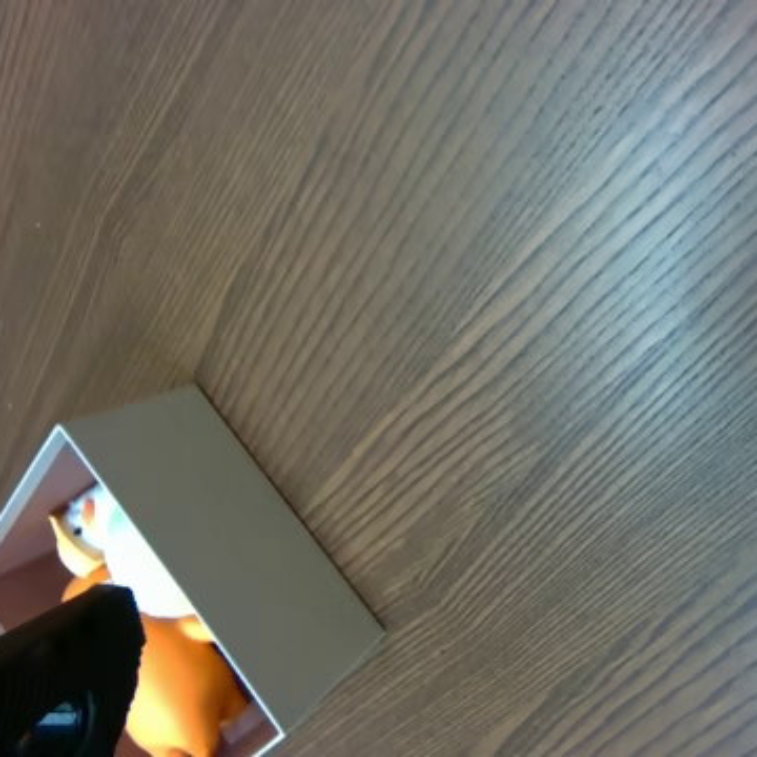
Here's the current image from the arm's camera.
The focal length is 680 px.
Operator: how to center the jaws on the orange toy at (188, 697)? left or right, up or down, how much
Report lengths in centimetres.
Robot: Slide 16.1 cm to the left and 27.3 cm down.
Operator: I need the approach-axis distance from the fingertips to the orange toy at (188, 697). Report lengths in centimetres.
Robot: 21.7 cm more.
